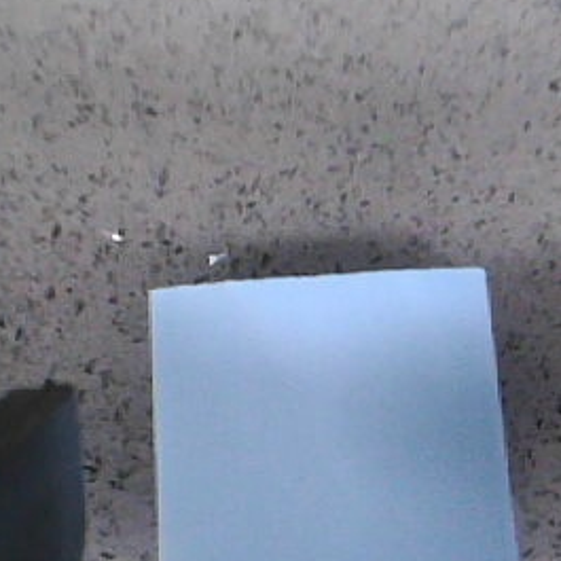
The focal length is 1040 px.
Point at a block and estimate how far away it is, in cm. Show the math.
Pixel: (337, 511)
Endpoints: (159, 479), (502, 442)
Span in the image = √((502 - 159)² + (479 - 442)²) = 345 px
Physical span ≈ 5.9 cm
Depth = focal length × physical span / span in the image = 1040 × 5.9 / 345 = 17.8 cm
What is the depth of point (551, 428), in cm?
24.3
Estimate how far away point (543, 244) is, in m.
0.252
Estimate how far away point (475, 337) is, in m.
0.185
